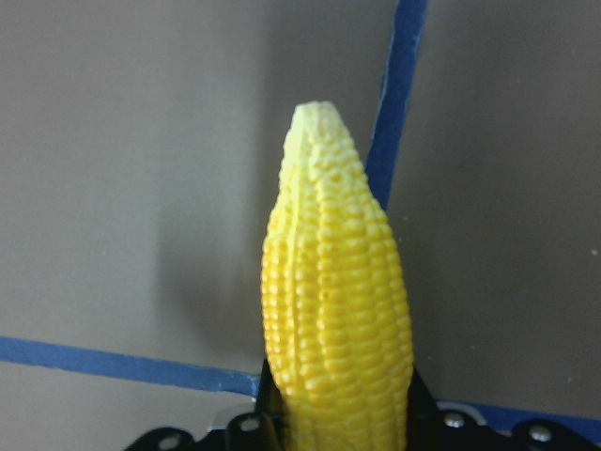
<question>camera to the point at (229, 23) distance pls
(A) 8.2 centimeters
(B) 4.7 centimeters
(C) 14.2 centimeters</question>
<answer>C</answer>
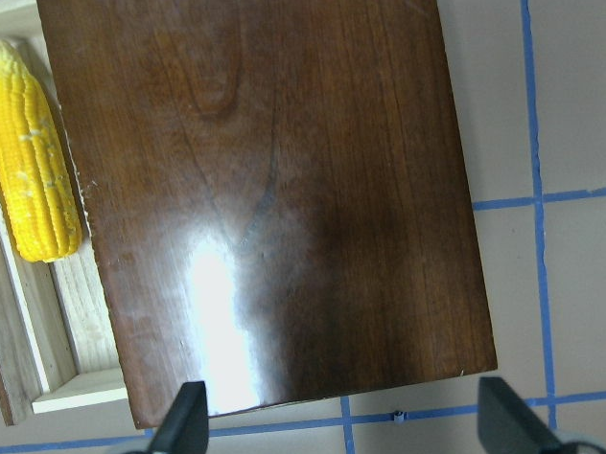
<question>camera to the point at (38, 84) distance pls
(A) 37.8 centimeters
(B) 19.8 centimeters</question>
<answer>A</answer>
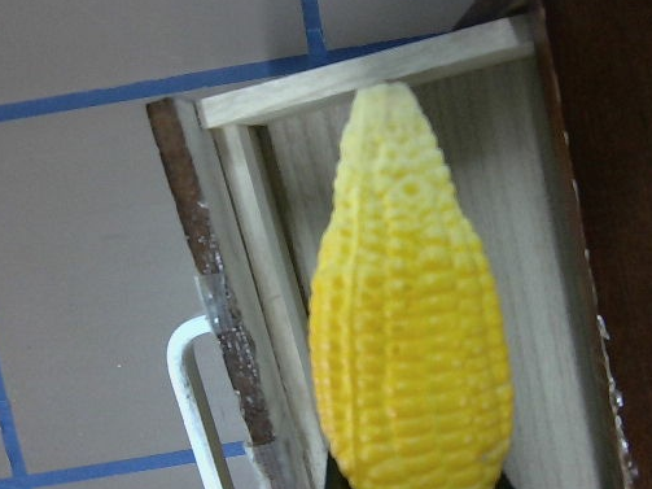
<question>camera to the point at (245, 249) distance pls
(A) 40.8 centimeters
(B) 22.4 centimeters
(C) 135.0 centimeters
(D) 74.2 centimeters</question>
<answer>B</answer>
